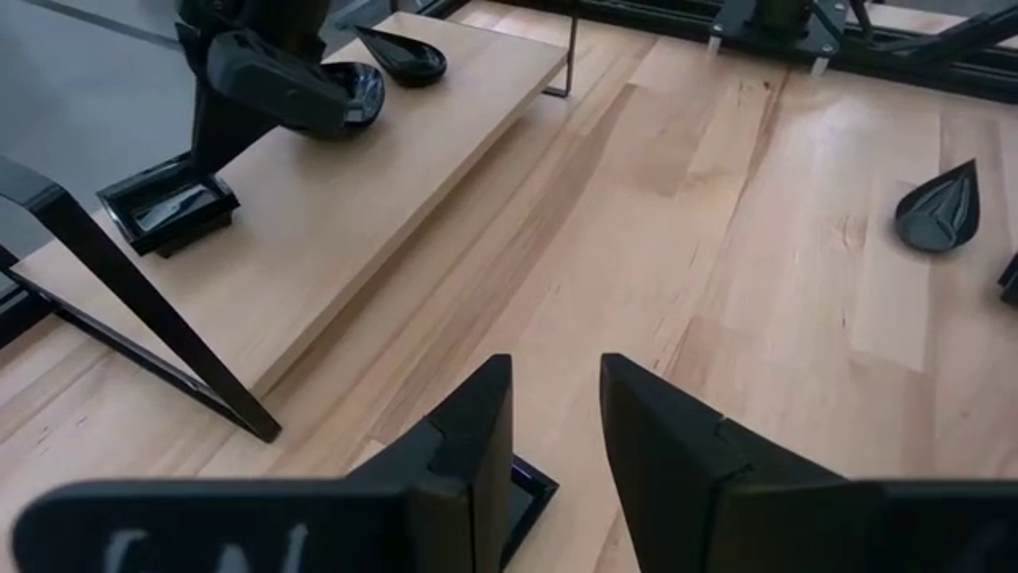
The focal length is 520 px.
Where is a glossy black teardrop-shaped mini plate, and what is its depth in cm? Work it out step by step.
Location: (939, 209)
Opposite edges: (899, 236), (977, 196)
Size in the image = √((977 − 899)² + (236 − 196)²) = 88 px
Physical size ≈ 6.5 cm
Depth = focal length × physical size / size in the image = 520 × 6.5 / 88 = 38.4 cm
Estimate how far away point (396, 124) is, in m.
0.398
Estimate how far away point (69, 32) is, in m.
2.575
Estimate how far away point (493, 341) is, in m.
0.325
